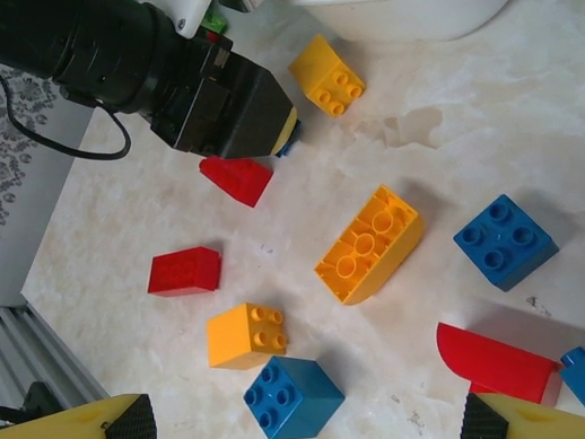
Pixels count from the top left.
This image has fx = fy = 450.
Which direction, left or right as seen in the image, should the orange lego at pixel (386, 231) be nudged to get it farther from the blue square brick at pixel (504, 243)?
left
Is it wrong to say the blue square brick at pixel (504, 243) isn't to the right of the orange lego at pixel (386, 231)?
yes
